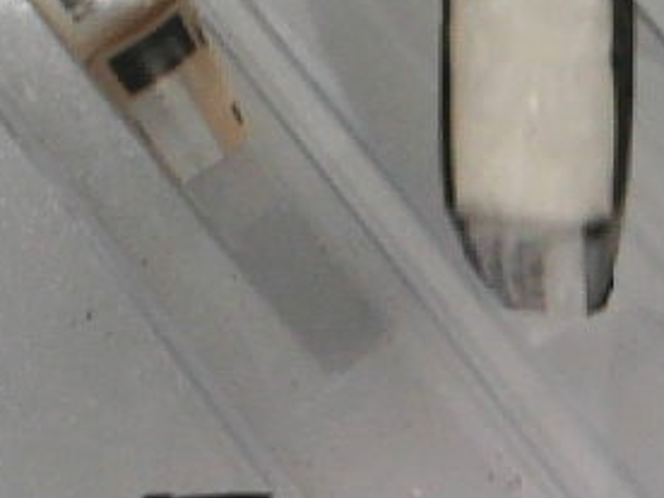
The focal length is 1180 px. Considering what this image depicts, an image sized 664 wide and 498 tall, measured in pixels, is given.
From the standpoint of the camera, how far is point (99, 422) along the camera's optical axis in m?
0.302

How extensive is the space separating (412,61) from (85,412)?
0.122 m

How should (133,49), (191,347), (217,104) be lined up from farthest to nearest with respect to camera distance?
(191,347)
(217,104)
(133,49)

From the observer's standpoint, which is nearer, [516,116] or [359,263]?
[516,116]

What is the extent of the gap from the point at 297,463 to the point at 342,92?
0.317 feet

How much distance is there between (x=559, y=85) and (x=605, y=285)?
0.137ft

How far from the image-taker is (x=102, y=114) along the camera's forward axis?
1.040 ft

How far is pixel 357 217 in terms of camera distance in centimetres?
30.8

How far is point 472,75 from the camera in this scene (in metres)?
0.153

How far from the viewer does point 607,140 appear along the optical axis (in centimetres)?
15.1

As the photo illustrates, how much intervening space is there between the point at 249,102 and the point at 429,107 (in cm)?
4.7

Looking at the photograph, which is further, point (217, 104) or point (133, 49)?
point (217, 104)

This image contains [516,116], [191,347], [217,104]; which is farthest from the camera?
[191,347]

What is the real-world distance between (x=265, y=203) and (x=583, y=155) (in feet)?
0.548

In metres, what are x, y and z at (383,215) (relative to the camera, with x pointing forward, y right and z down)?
(0.308, 0.013, -0.009)

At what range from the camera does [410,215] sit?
30.7cm

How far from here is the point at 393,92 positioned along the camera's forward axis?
31.4cm

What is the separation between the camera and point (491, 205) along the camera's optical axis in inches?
5.99

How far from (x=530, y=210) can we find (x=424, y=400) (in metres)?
0.152

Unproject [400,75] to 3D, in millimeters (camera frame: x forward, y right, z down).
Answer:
(314, 18, -46)

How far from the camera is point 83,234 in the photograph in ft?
1.025

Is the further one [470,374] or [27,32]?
[27,32]

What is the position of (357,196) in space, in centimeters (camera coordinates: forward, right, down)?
(30.9, 0.7, -1.4)
